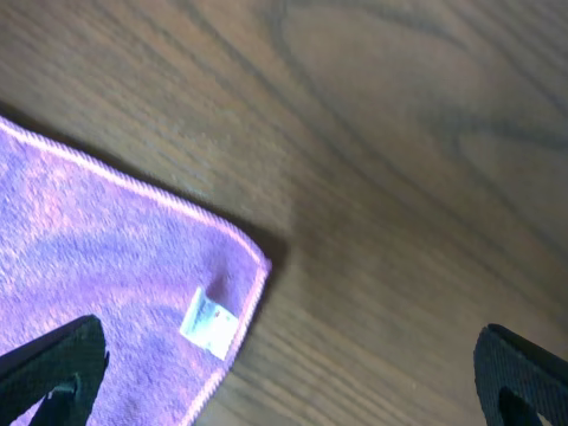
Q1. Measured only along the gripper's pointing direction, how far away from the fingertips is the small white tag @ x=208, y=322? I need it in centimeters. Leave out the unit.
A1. 7.4

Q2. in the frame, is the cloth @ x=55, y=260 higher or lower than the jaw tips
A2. higher

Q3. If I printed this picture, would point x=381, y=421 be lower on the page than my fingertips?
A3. yes

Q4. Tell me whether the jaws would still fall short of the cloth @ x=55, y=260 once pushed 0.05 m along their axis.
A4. yes

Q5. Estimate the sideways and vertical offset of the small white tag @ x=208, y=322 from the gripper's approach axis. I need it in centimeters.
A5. left: 3.9, down: 5.5

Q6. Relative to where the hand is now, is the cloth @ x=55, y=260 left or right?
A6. left

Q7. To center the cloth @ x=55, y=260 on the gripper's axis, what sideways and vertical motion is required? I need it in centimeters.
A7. left: 11.0, down: 2.5

